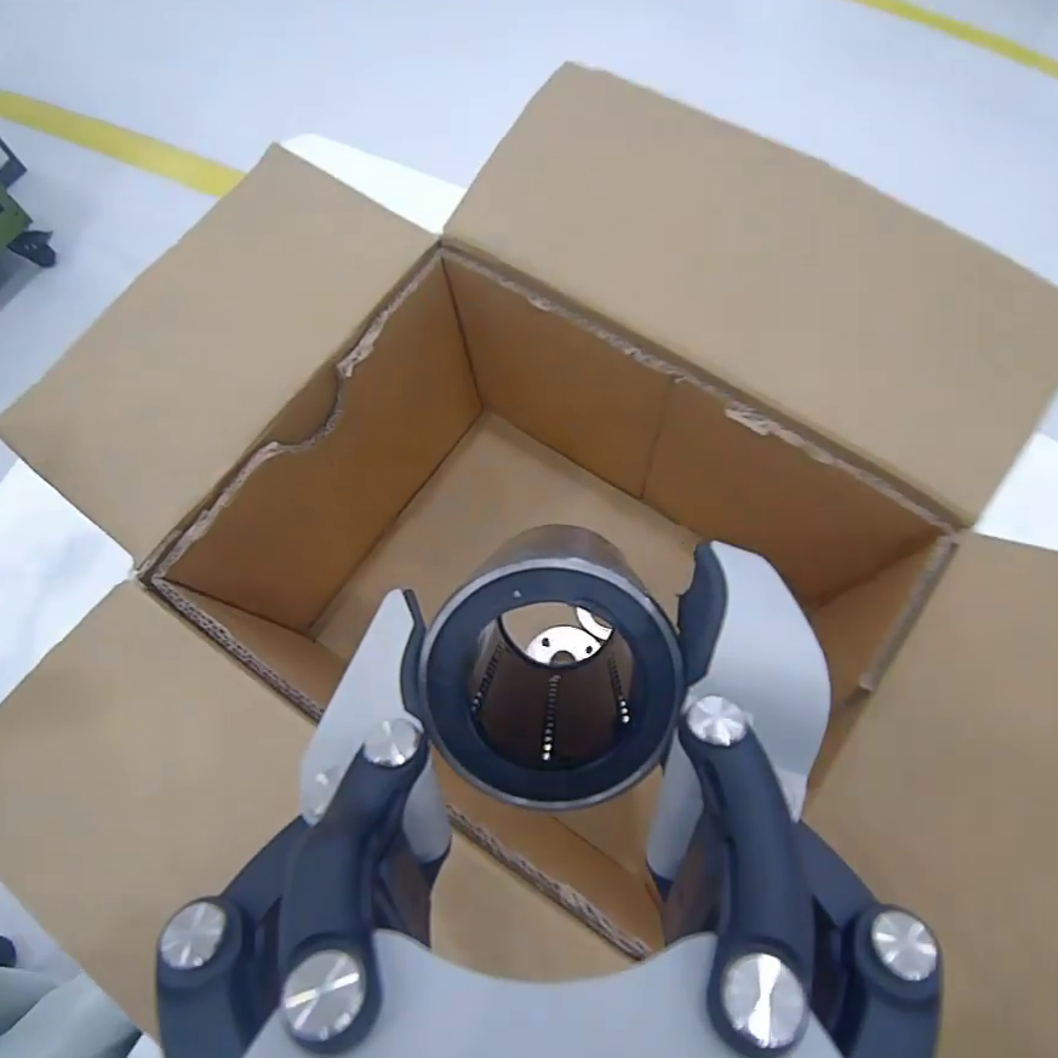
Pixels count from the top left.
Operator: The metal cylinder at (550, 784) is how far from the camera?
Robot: The camera is 10.6 centimeters from the metal cylinder at (550, 784).
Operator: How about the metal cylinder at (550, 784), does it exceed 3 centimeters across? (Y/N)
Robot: Y
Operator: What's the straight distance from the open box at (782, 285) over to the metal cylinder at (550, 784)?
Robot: Straight line: 27.7 centimeters.
